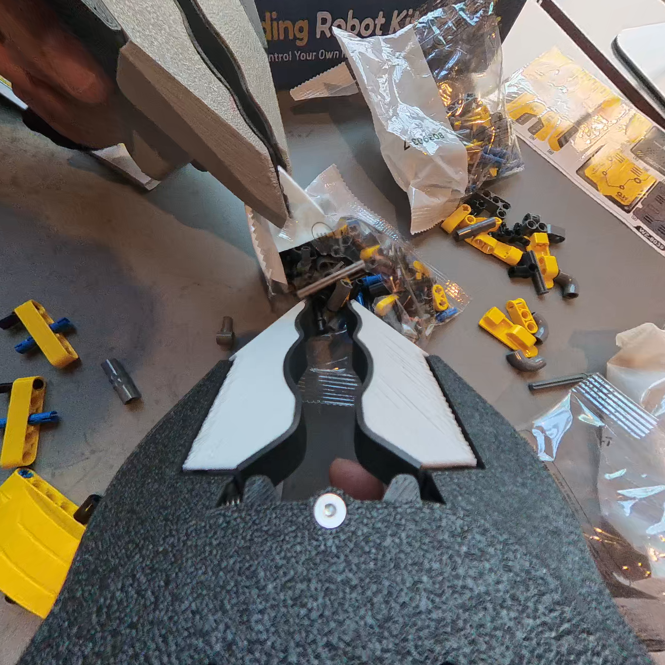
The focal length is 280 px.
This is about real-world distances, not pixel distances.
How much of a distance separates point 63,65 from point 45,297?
11.0cm

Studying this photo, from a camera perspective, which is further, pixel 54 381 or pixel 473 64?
pixel 473 64

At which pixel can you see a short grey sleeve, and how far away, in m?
[120,382], 0.136 m

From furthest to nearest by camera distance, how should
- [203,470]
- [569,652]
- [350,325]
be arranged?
[350,325] → [203,470] → [569,652]

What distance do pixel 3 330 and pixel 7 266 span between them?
1.45 inches

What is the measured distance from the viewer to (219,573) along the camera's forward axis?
1.73 inches

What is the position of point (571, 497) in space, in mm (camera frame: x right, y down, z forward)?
(100, 69, 117)

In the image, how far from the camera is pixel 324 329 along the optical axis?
151 mm

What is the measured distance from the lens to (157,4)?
0.269 feet

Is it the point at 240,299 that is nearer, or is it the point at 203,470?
the point at 203,470

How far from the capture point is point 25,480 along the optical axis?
11.9 centimetres

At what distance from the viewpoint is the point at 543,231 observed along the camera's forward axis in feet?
0.629

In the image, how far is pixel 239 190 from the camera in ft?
0.341

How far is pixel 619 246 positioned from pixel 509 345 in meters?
0.131

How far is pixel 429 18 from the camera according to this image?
16.3 cm

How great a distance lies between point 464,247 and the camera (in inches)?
7.47

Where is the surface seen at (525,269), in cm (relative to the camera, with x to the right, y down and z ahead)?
(12.5, -4.1, 18.2)

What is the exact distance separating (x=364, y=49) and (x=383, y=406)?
0.671 feet

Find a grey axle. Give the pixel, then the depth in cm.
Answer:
(329, 280), 13.4 cm
